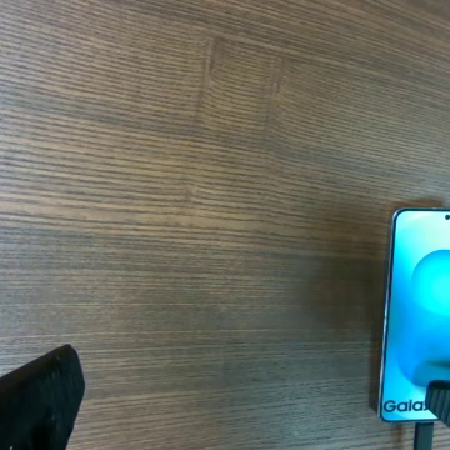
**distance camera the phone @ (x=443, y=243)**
0.25 m

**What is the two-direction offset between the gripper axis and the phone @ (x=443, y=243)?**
0.10 m right, 0.05 m down

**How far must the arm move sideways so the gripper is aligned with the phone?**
0.10 m right

